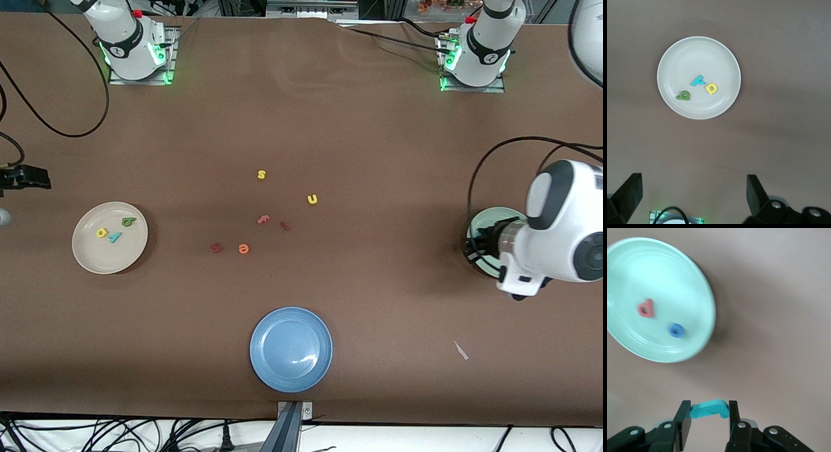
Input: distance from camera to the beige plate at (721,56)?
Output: 42cm
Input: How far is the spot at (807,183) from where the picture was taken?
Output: 58cm
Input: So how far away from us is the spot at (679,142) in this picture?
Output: 52cm
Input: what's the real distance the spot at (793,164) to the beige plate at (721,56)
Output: 38cm
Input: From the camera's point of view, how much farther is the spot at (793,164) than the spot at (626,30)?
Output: 15cm
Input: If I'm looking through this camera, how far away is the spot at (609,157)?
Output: 54cm
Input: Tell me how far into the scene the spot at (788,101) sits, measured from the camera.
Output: 48cm
